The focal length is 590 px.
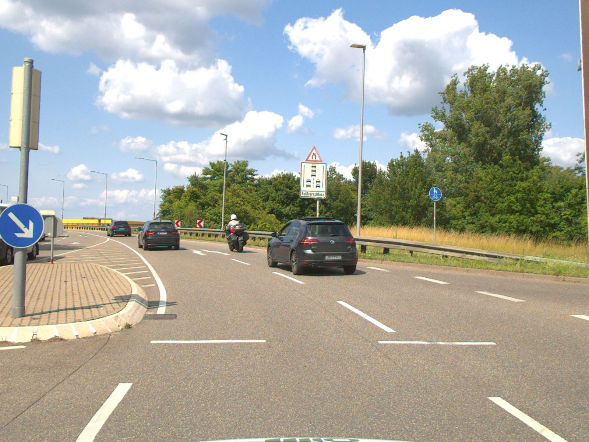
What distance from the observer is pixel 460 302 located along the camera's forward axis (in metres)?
11.0

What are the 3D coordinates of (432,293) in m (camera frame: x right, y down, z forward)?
(2.84, 1.41, 12.30)

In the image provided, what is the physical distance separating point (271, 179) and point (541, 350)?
6644 cm

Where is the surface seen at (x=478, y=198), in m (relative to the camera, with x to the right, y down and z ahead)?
(23.65, -2.71, 76.97)

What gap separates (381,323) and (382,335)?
0.84m

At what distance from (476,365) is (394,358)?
87 cm

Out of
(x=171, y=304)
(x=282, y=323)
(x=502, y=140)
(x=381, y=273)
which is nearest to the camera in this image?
(x=282, y=323)

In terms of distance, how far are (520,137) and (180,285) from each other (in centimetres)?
6794

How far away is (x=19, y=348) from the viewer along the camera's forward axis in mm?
6928

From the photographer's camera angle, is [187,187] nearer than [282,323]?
No

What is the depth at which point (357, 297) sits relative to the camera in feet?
38.0

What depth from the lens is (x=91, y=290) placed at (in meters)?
11.2

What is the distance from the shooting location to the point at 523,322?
9.12m

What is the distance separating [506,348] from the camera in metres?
7.20

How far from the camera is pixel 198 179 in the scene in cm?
7074

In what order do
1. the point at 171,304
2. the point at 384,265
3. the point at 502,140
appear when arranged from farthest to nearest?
the point at 502,140
the point at 384,265
the point at 171,304

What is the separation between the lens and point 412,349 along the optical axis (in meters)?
7.14

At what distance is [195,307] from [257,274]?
5.77 metres

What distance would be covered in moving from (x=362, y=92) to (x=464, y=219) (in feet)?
170

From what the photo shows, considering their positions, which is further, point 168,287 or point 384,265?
point 384,265

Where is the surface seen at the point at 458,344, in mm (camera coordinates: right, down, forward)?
(2018, 1449, 7359)

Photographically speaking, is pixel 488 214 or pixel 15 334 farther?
pixel 488 214

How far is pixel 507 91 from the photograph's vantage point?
76.9 meters
